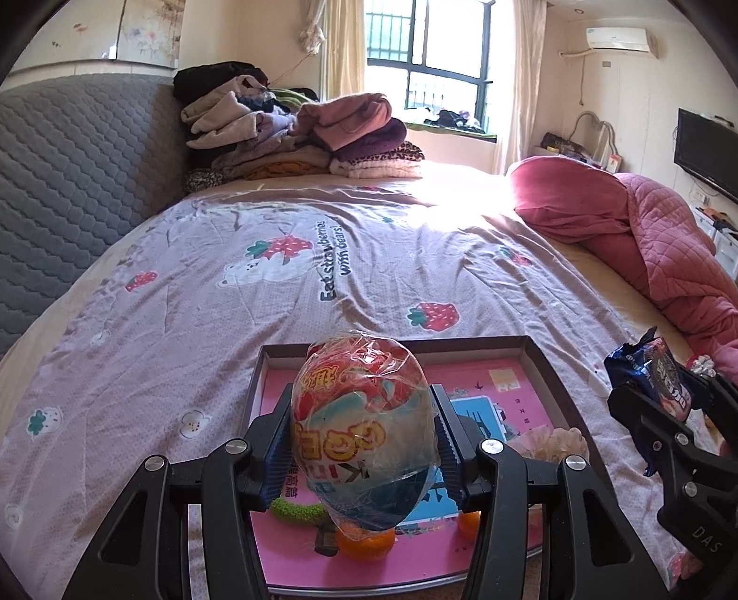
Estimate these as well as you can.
Can you tell if the spot at pixel column 491, row 143 is more than 600 centimeters away from the camera? (yes/no) -> No
Depth reading at the plastic-wrapped egg-shaped snack at column 363, row 430? In cm, please. A rough figure will do. Number only. -> 7
What's the depth to the strawberry-print sheet at column 325, row 256? In cm, please. A rough figure will do. Number only. -> 48
